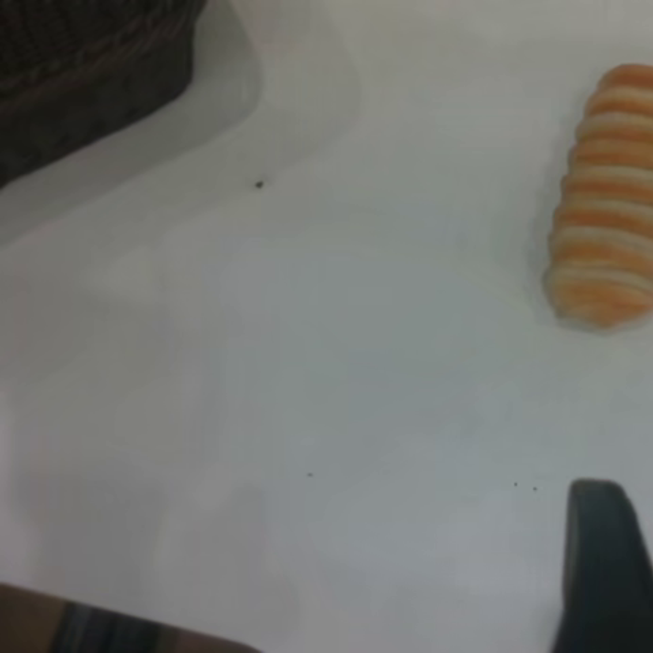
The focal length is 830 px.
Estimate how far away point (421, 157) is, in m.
0.476
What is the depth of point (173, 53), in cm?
46.2
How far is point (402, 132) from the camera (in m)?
0.482
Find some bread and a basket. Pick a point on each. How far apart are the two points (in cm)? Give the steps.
Bread: at (623, 191), depth ≈ 41.2 cm
Basket: at (82, 67), depth ≈ 43.2 cm
Offset across the image ≈ 28.4 cm
Depth offset = 43.2 − 41.2 = 2.0 cm
Straight-line distance = √(offset across the image² + depth offset²) = √(28.4² + 2.0²) = 28.5 cm
